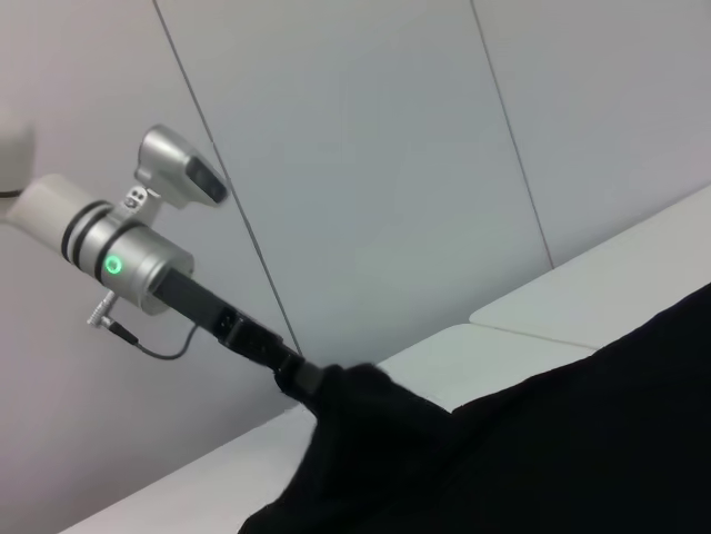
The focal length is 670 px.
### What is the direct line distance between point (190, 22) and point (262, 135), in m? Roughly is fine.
about 0.14 meters

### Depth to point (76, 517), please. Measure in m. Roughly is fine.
about 0.79 meters

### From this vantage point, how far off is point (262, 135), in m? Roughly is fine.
about 0.80 meters

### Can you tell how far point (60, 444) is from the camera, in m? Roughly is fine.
about 0.78 meters

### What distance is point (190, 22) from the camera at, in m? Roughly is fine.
about 0.75 meters

